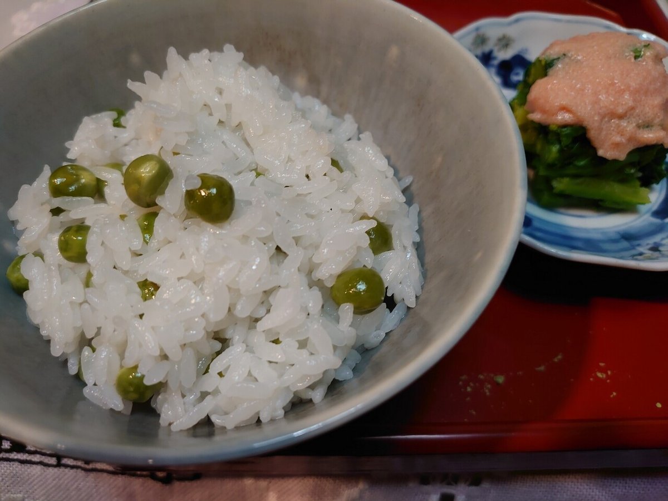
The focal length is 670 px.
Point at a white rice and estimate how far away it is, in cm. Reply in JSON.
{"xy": [226, 256], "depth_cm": 12.4}
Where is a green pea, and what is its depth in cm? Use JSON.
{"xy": [146, 180], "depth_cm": 12.8}
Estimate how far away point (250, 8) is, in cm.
15.9
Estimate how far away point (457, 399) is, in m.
0.14
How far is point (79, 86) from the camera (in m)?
0.15
